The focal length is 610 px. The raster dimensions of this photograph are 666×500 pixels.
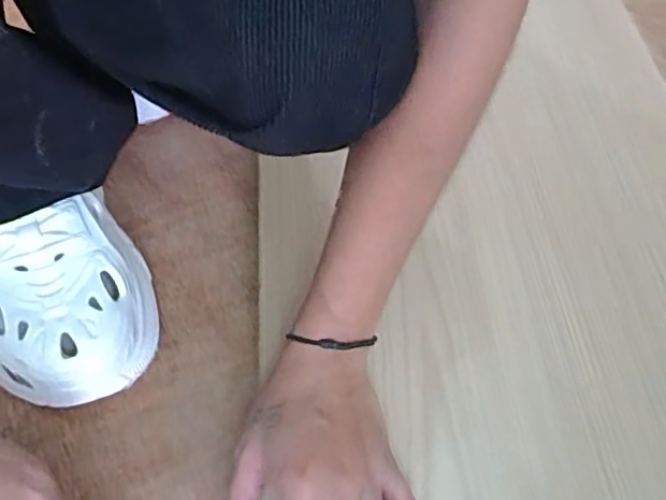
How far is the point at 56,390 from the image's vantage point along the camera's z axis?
1.204ft

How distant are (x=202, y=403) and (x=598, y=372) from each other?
262 mm

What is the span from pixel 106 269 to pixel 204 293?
0.076 m

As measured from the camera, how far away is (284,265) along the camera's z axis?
43.7 cm

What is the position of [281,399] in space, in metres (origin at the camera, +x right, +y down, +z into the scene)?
(-0.029, 0.084, 0.344)

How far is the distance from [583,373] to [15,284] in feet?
1.206

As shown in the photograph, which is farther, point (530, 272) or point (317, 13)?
point (530, 272)

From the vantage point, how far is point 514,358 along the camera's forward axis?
15.99 inches

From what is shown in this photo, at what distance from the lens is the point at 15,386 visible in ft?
1.224

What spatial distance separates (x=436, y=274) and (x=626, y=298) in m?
0.137

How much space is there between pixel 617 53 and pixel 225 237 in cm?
43.0

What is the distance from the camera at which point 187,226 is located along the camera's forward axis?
1.574 feet

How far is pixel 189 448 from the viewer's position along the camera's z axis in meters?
0.385

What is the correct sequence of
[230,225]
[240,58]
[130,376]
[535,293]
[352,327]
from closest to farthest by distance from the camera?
[240,58] < [352,327] < [130,376] < [535,293] < [230,225]

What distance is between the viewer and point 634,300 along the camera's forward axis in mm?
436

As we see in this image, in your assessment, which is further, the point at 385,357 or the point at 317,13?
the point at 385,357

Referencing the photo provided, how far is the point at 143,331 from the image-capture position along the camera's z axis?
40.3 centimetres

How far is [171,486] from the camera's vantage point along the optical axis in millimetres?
371

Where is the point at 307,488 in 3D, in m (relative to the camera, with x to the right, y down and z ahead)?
(-0.013, 0.124, 0.315)

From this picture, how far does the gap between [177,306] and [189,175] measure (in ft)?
0.393

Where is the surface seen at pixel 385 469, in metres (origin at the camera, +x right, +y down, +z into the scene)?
(0.029, 0.124, 0.343)

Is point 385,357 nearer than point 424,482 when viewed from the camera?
No

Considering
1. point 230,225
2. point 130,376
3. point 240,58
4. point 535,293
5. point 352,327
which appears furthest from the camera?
point 230,225
